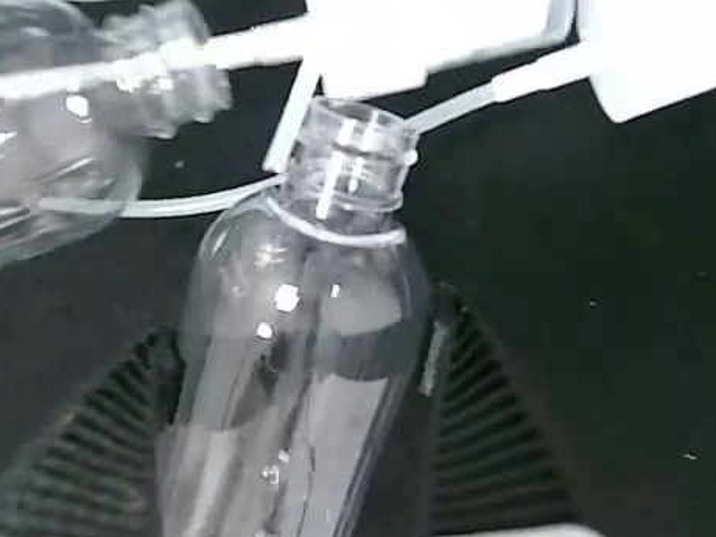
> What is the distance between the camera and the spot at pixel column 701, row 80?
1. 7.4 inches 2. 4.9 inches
2. 4.9 inches
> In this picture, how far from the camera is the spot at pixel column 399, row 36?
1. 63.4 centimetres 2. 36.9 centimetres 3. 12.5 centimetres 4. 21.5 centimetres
3. 12.5 centimetres
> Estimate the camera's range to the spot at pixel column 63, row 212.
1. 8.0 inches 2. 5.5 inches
2. 5.5 inches
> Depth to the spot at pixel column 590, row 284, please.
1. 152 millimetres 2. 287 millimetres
1. 152 millimetres
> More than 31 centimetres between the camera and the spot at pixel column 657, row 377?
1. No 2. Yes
1. No
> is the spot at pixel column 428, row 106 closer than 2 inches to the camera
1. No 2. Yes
1. No
